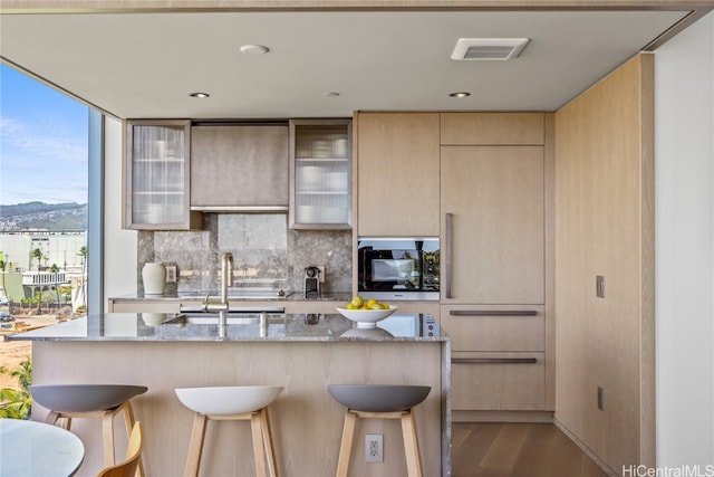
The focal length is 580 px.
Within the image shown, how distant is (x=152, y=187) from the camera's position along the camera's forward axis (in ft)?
15.5

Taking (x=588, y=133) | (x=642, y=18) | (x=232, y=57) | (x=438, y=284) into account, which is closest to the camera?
(x=642, y=18)

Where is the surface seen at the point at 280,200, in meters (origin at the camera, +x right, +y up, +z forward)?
(-0.61, 0.30, 4.66)

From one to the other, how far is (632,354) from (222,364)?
2.08 meters

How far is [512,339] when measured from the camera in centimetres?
431

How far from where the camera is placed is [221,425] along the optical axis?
2.74m

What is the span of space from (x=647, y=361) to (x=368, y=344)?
142cm

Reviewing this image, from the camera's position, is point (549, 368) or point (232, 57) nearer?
point (232, 57)

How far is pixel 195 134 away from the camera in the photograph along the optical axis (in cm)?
466

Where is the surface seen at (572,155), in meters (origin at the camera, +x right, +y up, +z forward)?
(1.46, 0.56, 3.96)

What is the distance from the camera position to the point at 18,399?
13.7ft

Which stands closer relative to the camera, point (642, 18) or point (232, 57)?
point (642, 18)

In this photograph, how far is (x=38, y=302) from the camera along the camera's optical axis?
173 inches

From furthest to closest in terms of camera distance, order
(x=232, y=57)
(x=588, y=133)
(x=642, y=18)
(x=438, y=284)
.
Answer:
(x=438, y=284)
(x=588, y=133)
(x=232, y=57)
(x=642, y=18)

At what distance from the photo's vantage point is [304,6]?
2467 millimetres

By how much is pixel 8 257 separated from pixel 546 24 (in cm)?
386

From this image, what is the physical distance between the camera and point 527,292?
433 centimetres

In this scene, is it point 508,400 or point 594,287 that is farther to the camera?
point 508,400

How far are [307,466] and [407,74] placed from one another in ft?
7.22

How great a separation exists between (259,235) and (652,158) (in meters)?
3.19

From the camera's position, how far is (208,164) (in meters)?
4.66

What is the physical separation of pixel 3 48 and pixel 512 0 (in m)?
2.49

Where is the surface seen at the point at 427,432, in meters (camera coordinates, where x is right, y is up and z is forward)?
(0.33, -0.91, 2.75)
